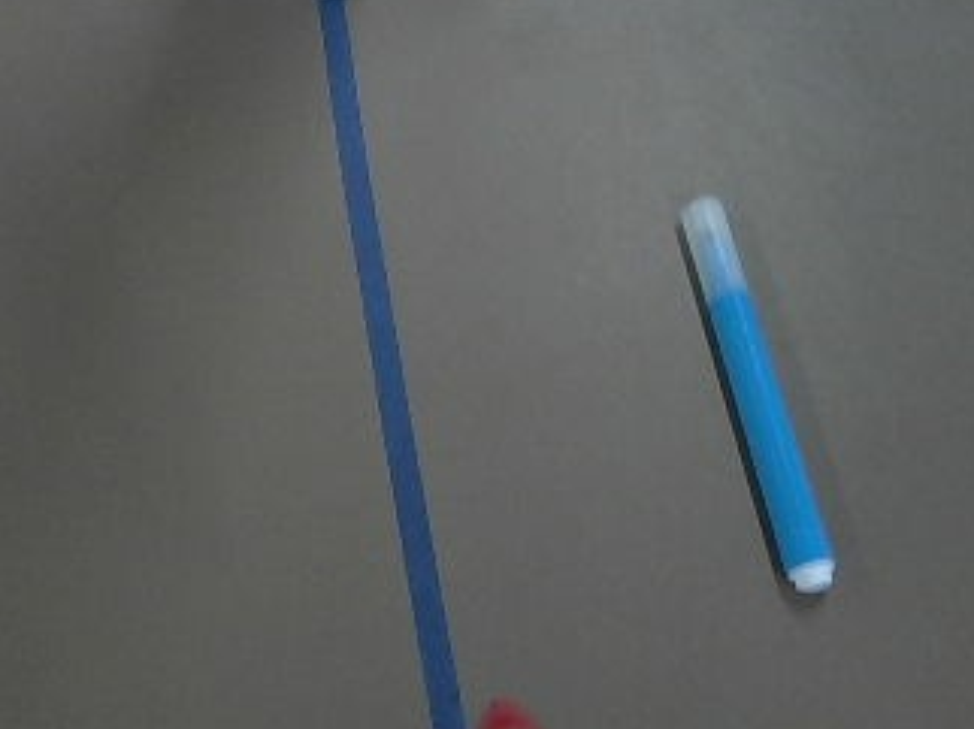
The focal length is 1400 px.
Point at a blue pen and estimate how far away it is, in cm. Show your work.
Location: (790, 500)
Edge pixels: (694, 199), (818, 592)
Apparent size = sqrt((818 - 694)**2 + (592 - 199)**2) = 412 px
Physical size ~ 14.7 cm
Distance = focal length * physical size / apparent size = 1400 * 14.7 / 412 = 50.0 cm
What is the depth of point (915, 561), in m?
0.458
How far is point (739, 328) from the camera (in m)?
0.488
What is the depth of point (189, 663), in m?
0.428
